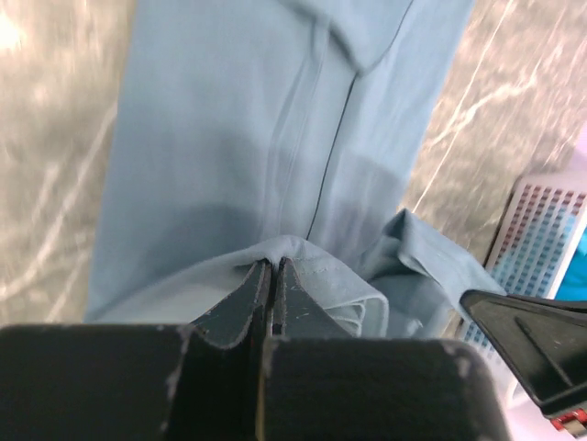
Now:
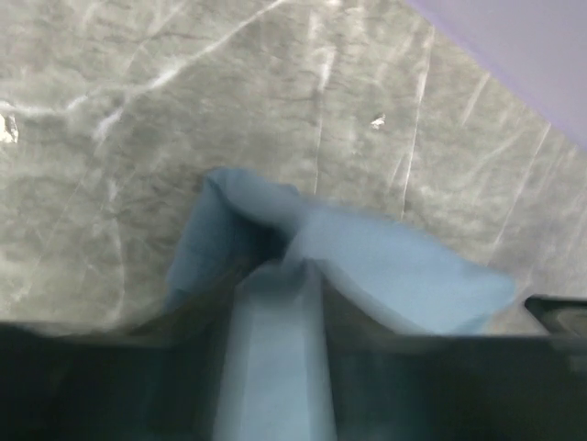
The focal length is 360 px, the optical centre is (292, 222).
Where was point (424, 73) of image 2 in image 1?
out of view
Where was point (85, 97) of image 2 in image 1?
out of view
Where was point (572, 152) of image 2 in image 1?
out of view
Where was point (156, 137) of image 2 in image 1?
out of view
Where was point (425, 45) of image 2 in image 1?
out of view
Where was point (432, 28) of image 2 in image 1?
out of view
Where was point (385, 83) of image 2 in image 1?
out of view
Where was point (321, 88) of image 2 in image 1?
out of view
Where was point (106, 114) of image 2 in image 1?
out of view
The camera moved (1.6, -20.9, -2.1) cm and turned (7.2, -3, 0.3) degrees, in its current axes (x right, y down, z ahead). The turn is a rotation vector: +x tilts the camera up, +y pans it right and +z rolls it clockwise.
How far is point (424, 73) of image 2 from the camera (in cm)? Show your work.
Match in image 1: out of view, so can't triangulate
Estimated depth ≈ 29.4 cm
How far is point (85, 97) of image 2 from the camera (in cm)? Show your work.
Match in image 1: out of view, so can't triangulate
Estimated depth ≈ 17.3 cm
